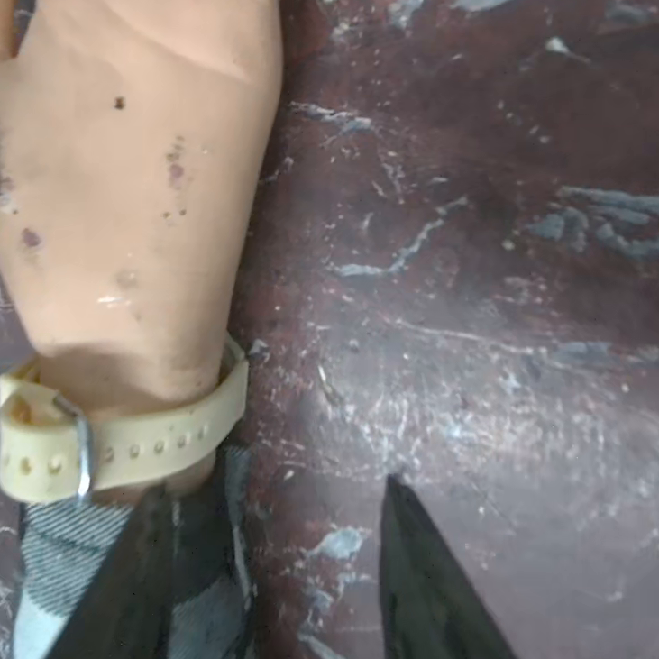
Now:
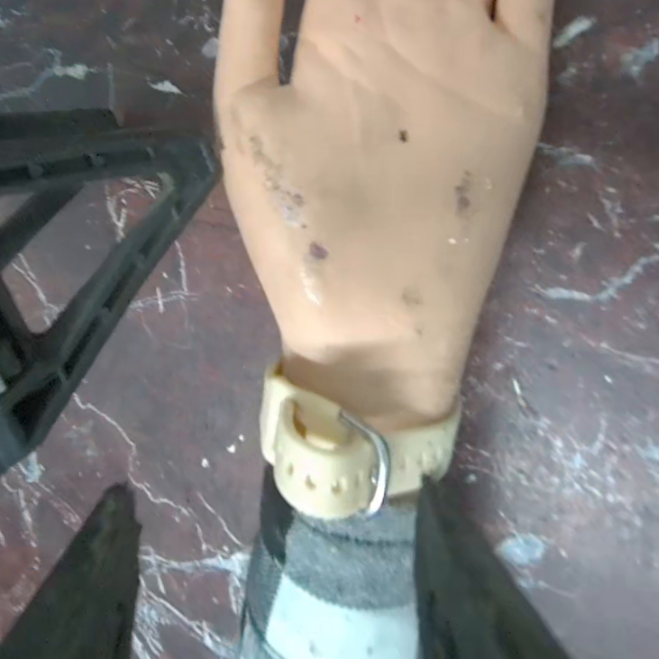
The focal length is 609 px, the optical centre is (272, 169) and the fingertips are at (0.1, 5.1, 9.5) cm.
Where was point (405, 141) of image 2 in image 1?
[121, 109]
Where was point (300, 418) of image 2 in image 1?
[28, 413]
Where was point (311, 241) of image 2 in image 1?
[23, 227]
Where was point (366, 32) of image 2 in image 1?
out of view
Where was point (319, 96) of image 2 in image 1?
[36, 67]
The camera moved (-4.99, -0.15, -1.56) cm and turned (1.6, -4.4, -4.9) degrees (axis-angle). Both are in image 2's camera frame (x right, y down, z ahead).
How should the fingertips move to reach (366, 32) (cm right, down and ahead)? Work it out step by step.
Same point in image 1: out of view, so can't triangulate
Depth ≈ 16.3 cm
Right of the camera ≈ 2.5 cm
Down from the camera ≈ -3.4 cm
From the fingertips = (right, down, depth) − fingertips = (2.5, -3.4, 16.3) − (0.1, 5.1, 9.5) = (2.4, -8.5, 6.8) cm
Between the fingers? no
